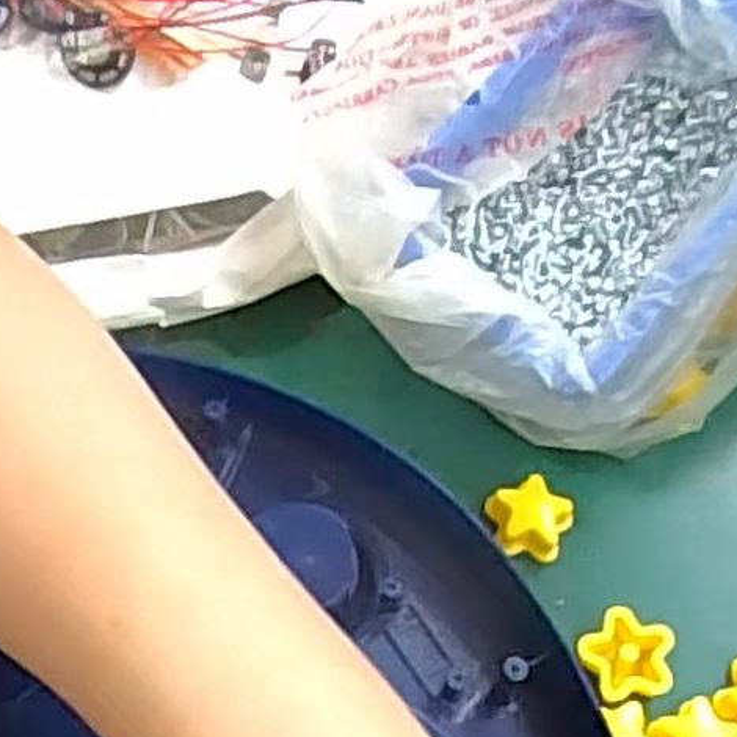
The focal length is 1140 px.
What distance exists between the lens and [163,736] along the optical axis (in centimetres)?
19.4

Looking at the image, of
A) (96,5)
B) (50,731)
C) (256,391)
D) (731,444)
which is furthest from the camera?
(96,5)

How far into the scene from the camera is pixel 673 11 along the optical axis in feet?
1.237

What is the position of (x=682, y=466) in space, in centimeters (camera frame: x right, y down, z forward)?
(10.5, 3.3, 37.6)

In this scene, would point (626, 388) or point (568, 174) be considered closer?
point (626, 388)

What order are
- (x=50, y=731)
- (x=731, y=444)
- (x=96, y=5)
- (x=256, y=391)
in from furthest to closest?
(x=96, y=5)
(x=731, y=444)
(x=256, y=391)
(x=50, y=731)

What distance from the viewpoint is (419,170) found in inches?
14.35

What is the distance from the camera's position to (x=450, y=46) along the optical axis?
1.233 ft

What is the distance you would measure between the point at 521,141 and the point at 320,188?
0.234 feet

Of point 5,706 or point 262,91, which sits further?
point 262,91

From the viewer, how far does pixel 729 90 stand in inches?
15.08

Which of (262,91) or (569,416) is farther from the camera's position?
(262,91)

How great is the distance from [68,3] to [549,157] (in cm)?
21.6

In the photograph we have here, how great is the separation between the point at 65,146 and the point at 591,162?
232 mm

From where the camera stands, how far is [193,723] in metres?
0.192

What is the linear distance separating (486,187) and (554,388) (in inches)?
3.14

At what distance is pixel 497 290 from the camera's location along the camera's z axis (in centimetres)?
34.7

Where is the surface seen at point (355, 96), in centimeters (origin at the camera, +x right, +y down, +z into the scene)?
(-0.4, -8.7, 37.1)

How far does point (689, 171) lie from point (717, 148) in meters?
0.012

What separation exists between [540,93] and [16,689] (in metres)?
0.242

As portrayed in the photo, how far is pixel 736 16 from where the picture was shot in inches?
14.32

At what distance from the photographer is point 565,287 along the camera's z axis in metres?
0.361

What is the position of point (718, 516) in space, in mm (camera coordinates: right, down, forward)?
(113, 48, 364)
